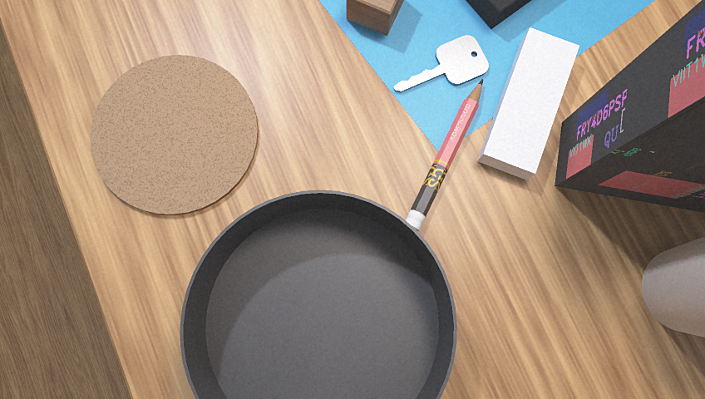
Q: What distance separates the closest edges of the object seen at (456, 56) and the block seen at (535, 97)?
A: 1.4 centimeters
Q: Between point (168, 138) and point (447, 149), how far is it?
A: 16.6 centimeters
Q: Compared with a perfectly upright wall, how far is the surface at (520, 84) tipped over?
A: 90°
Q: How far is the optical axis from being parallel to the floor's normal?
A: 11°
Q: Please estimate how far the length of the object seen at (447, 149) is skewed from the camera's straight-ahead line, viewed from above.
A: 23°
